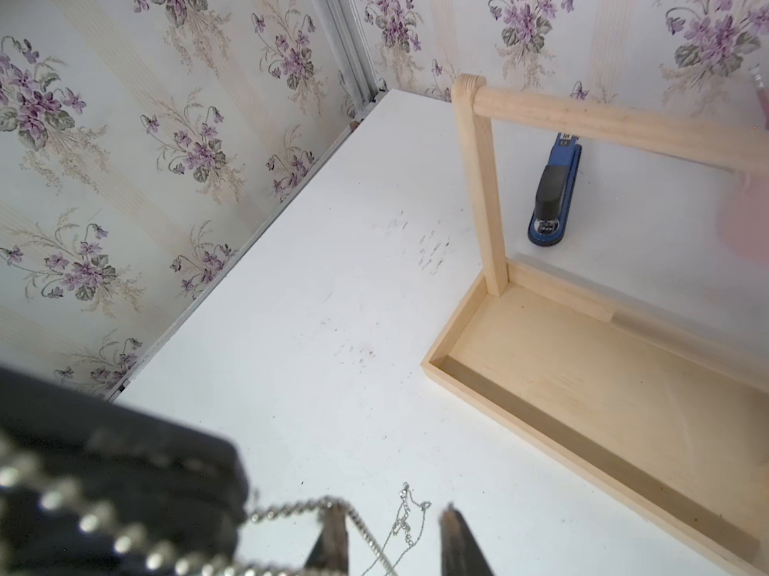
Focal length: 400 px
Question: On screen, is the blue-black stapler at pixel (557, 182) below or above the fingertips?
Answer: Above

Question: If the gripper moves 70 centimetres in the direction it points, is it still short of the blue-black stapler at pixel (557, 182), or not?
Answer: No

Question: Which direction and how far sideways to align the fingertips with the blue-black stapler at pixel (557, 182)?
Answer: Right: 7.5 inches

